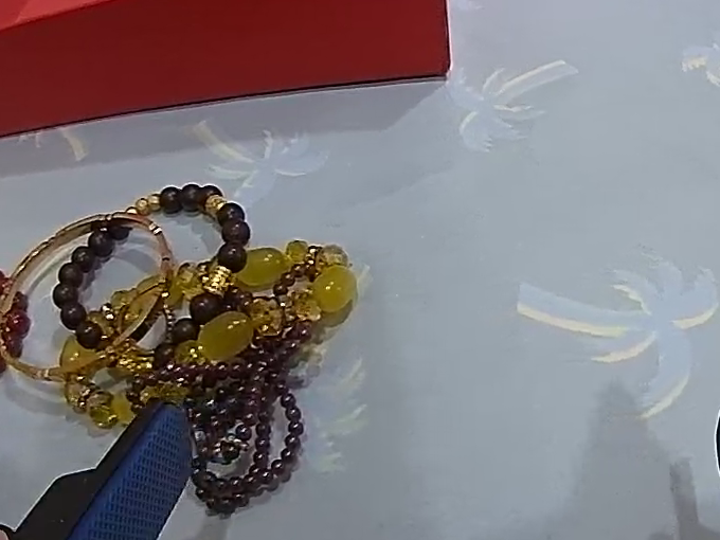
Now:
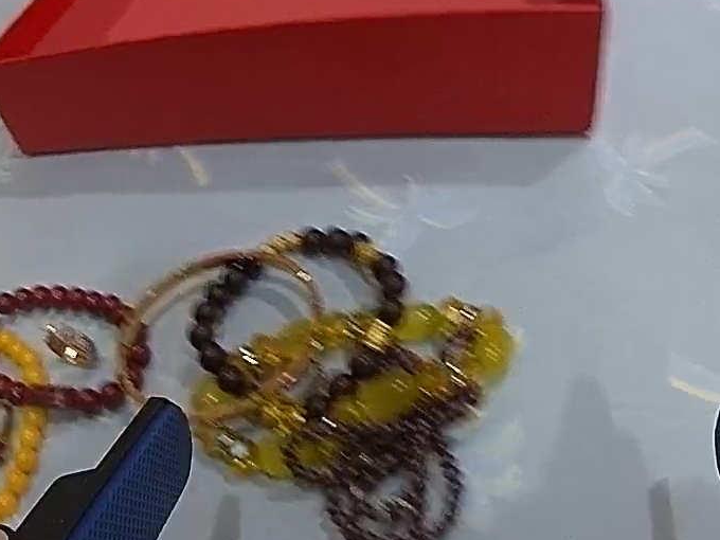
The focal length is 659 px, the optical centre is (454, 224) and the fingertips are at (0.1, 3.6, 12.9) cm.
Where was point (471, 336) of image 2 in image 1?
[312, 274]
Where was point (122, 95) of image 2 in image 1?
[4, 81]
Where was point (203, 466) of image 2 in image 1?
[69, 420]
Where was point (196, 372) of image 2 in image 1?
[62, 332]
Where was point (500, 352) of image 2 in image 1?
[339, 289]
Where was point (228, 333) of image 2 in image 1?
[94, 294]
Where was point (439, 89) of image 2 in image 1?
[290, 42]
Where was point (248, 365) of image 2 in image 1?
[106, 321]
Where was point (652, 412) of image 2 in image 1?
[500, 341]
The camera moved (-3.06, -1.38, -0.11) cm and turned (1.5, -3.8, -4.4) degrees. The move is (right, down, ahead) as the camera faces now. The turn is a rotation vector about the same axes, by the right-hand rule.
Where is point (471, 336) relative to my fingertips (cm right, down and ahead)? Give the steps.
In image 1: (312, 274)
Lens distortion: small
Without the rotation = (312, 274) rotated by (-1.5, 3.8, 4.4) degrees = (353, 281)
Disparity in x = 353 - 471 = -118 px
Pixels from centre = 353 - 454 = -101 px
Depth = (focal length · move right - pixels from centre · move ahead) / disparity = (659 · (-3.06) - (-101) · (-0.11)) / (-118) = (-2016.54 - 11.11) / (-118) = -2027.65 / (-118) = 17.2 cm
Right of the camera = (x - centre x) · depth / focal length = (471 - 454) · 17.2 / 659 = 0.4 cm
Down from the camera = (y - centre y) · depth / focal length = (336 - 224) · 17.2 / 659 = 2.9 cm
From the fingertips = (right, down, depth) - fingertips = (0.4, 2.9, 17.2) - (0.1, 3.6, 12.9) = (0.3, -0.7, 4.3) cm
If I closed now, would that point be between the fingertips? no
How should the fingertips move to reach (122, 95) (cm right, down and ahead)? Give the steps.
In image 1: (4, 81)
Lens distortion: too large to triangulate
Depth ≈ 21.5 cm
Right of the camera ≈ -12.1 cm
Down from the camera ≈ -4.7 cm
From the fingertips = (right, down, depth) - fingertips = (-12.1, -4.7, 21.5) - (0.1, 3.6, 12.9) = (-12.2, -8.3, 8.6) cm
If I closed now, would that point be between the fingertips? no
